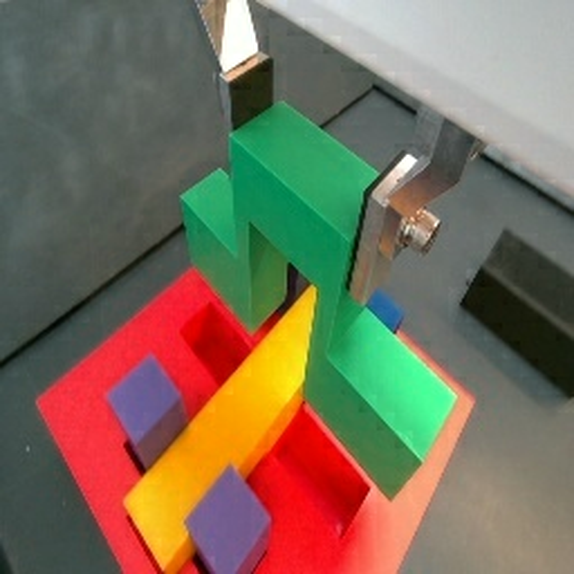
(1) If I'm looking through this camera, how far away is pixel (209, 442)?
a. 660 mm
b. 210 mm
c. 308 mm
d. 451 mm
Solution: b. 210 mm
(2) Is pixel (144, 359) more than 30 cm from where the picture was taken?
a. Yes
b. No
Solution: b. No
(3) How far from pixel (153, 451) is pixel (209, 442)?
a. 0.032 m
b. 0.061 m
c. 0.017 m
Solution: a. 0.032 m
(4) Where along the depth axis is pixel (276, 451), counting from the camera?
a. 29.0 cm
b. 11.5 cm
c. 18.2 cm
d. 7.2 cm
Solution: a. 29.0 cm
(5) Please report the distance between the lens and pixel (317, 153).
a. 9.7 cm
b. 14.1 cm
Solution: b. 14.1 cm
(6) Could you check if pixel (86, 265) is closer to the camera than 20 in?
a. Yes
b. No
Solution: a. Yes
